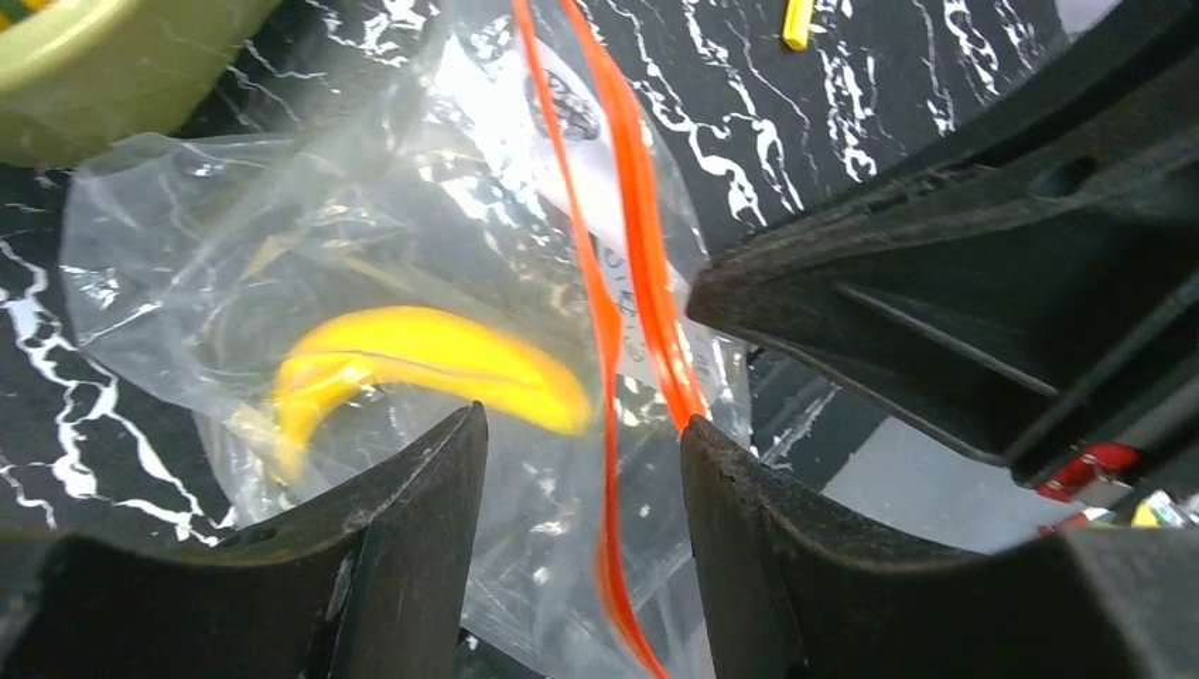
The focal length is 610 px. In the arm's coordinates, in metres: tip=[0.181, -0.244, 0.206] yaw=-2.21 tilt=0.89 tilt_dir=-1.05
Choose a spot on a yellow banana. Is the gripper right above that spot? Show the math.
Yellow banana: at (413, 345)
Where the gripper would land: (429, 356)
Gap right in the picture: about -0.008 m
Gap up in the picture: about 0.005 m
Picture right, in the arm's axes = (cos(yaw), sin(yaw)) = (cos(-2.21), sin(-2.21)) = (-0.597, -0.803)
Picture up, in the arm's axes = (-sin(yaw), cos(yaw)) = (0.803, -0.597)
Move = gap right * picture right + gap up * picture up = -0.008 * (-0.597, -0.803) + 0.005 * (0.803, -0.597) = (0.009, 0.003) m
Goal = tip + move = (0.181, -0.244) + (0.009, 0.003) = (0.190, -0.241) m
Length of the move = sqrt(0.009^2 + 0.003^2) = 0.009 m
Lined up (within 0.02 m)? 0.009 < 0.02, so yes
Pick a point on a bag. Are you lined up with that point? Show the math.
Bag: at (417, 260)
Where the gripper would land: (429, 356)
Gap right in the picture: about -0.003 m
Gap up in the picture: about 0.049 m
Picture right, in the arm's axes = (cos(yaw), sin(yaw)) = (cos(-2.21), sin(-2.21)) = (-0.597, -0.803)
Picture up, in the arm's axes = (-sin(yaw), cos(yaw)) = (0.803, -0.597)
Move = gap right * picture right + gap up * picture up = -0.003 * (-0.597, -0.803) + 0.049 * (0.803, -0.597) = (0.041, -0.027) m
Goal = tip + move = (0.181, -0.244) + (0.041, -0.027) = (0.222, -0.271) m
Length of the move = sqrt(0.041^2 + (-0.027)^2) = 0.049 m
Lined up (within 0.02 m)? 0.049 >= 0.02, so no
